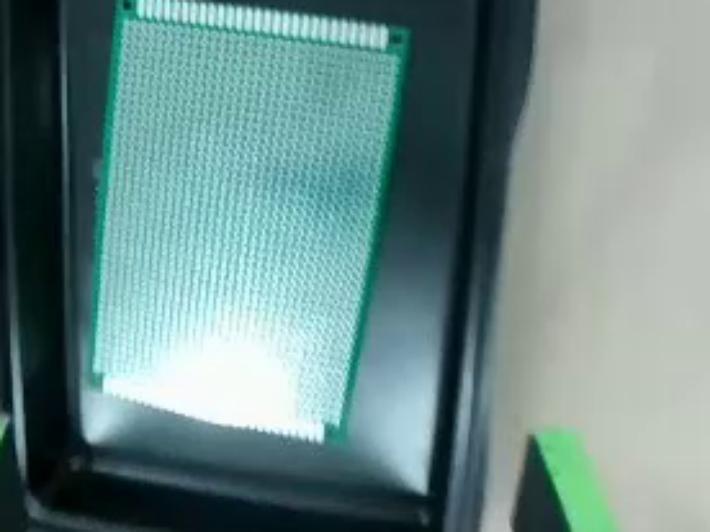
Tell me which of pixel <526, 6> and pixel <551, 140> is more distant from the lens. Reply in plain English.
Of pixel <526, 6> and pixel <551, 140>, the camera is farther from pixel <551, 140>.

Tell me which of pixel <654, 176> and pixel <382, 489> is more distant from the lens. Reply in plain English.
Of pixel <654, 176> and pixel <382, 489>, the camera is farther from pixel <382, 489>.

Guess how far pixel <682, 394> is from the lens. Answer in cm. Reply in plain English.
Relative to the camera, pixel <682, 394> sits at a depth of 25.0 centimeters.

